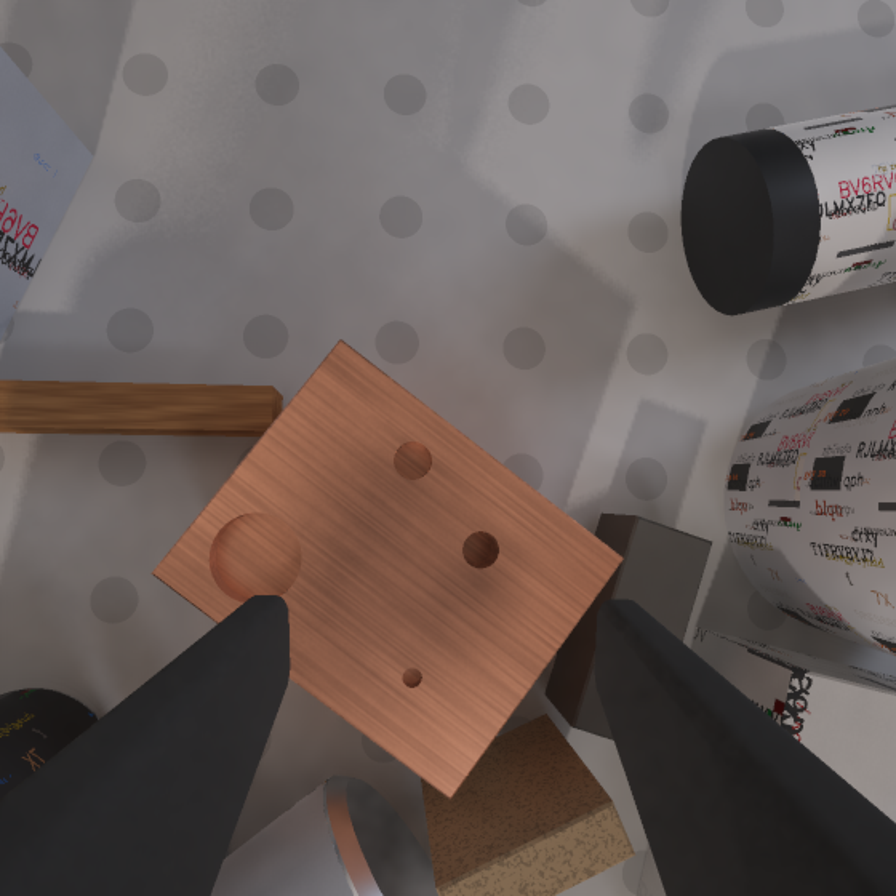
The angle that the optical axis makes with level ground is 83°.
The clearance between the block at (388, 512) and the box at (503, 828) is 0.7in.
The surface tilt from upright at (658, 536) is 90°.
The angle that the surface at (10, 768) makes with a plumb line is 0°.
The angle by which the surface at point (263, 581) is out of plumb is 90°.
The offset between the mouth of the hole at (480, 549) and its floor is 0.6in.
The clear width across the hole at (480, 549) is 0.4in.
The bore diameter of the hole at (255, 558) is 0.9in.
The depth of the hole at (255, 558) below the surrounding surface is 0.3in.
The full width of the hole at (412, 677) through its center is 0.2in.
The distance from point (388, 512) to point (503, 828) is 3.5in.
